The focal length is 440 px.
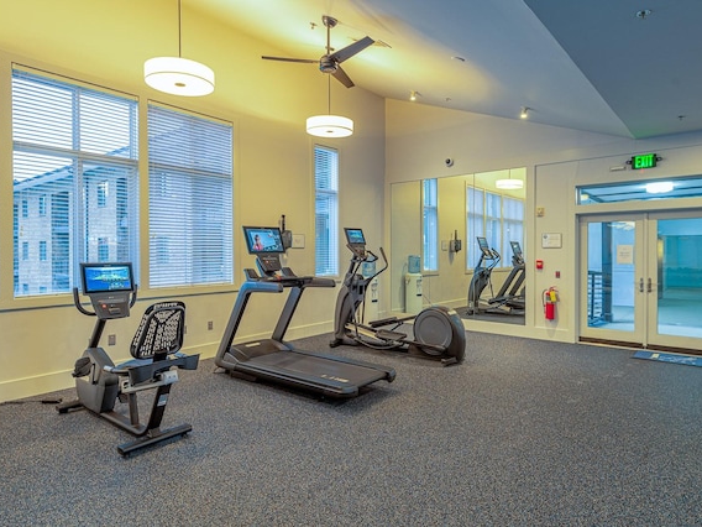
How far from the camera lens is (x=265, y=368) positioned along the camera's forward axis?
14.8 ft

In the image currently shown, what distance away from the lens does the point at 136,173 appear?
200 inches

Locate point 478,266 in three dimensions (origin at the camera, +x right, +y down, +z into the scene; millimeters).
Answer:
(2549, 60, 8688)

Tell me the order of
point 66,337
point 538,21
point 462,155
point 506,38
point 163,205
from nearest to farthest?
point 538,21 < point 506,38 < point 66,337 < point 163,205 < point 462,155

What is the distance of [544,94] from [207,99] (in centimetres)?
420

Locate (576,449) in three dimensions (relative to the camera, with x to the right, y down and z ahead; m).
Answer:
(1.56, 1.29, 3.02)

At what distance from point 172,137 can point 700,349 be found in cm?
730

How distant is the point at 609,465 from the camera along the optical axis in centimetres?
280

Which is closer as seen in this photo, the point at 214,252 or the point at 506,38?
the point at 506,38

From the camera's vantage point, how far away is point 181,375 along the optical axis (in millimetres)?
4943

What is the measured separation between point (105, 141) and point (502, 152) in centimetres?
569

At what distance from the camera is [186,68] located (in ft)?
12.2

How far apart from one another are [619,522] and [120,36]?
6147 millimetres

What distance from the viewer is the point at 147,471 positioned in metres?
2.75

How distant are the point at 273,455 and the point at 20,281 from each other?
3.18 meters

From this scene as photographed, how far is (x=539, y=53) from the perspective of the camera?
12.9 ft

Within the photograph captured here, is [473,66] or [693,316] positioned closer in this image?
[473,66]

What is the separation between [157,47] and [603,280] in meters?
6.79

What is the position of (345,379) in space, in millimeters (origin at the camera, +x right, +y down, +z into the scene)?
(-52, 1086, 4106)

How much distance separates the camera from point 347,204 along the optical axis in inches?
306

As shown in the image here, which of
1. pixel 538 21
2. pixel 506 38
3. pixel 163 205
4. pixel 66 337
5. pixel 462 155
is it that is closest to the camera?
pixel 538 21

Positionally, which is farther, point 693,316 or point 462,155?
point 462,155

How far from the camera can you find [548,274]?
22.1 ft
